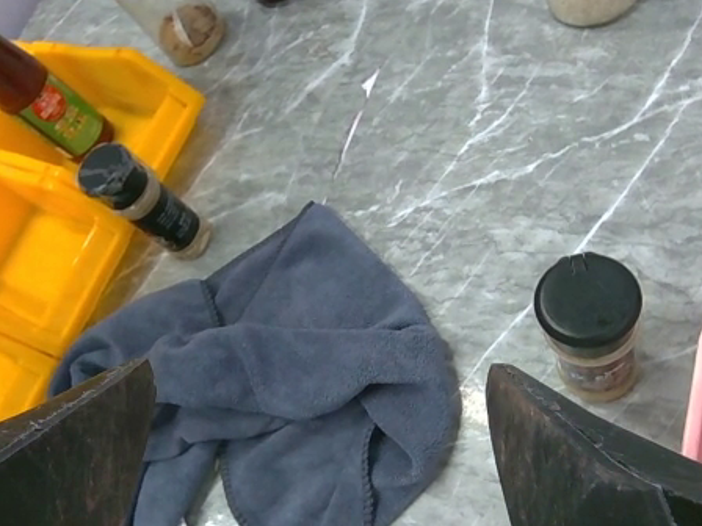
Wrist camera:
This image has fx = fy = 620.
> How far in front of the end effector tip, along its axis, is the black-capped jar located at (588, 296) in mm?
79
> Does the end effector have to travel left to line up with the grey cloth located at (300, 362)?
Yes.
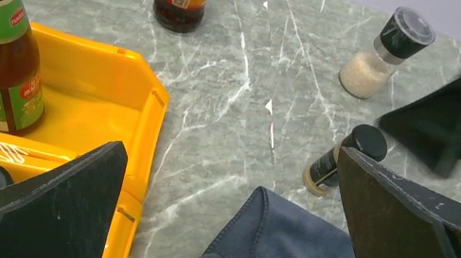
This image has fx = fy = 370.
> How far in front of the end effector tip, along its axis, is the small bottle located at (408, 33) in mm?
280
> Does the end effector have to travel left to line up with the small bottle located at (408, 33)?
No.
